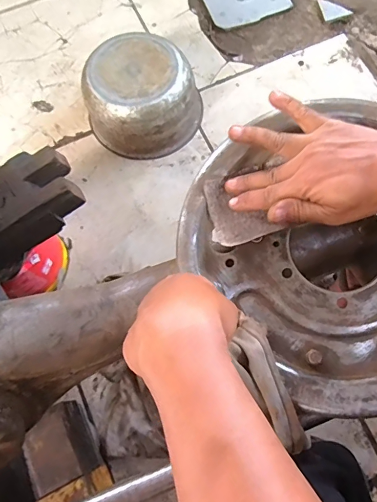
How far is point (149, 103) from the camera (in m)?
0.740
